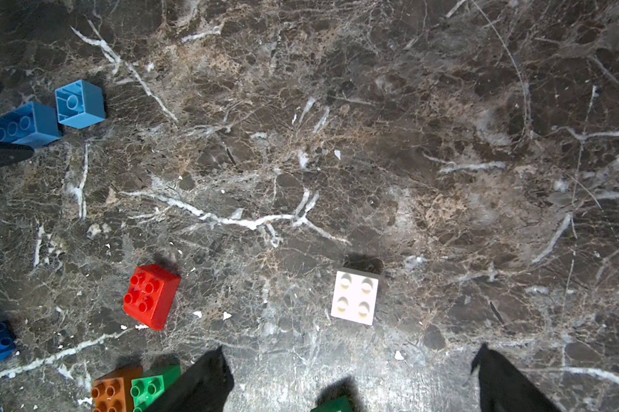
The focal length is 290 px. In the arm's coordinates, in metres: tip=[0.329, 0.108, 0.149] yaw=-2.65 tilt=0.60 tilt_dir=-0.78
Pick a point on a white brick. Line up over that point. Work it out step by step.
White brick: pixel (355, 297)
Going straight down, the gripper lands at: (383, 285)
Offset right in the picture: about -0.019 m
Offset up in the picture: about -0.006 m
Picture right, in the arm's axes = (cos(yaw), sin(yaw)) = (cos(-2.65), sin(-2.65)) = (-0.882, -0.472)
Picture up, in the arm's axes = (-sin(yaw), cos(yaw)) = (0.472, -0.882)
Move = offset right * picture right + offset up * picture up = -0.019 * (-0.882, -0.472) + (-0.006) * (0.472, -0.882) = (0.014, 0.014) m
New position = tip + move = (0.329, 0.108) + (0.014, 0.014) = (0.343, 0.122) m
Distance to move = sqrt(0.014^2 + 0.014^2) = 0.01980 m
Already lined up (within 0.02 m)? 0.01980 < 0.02, so yes
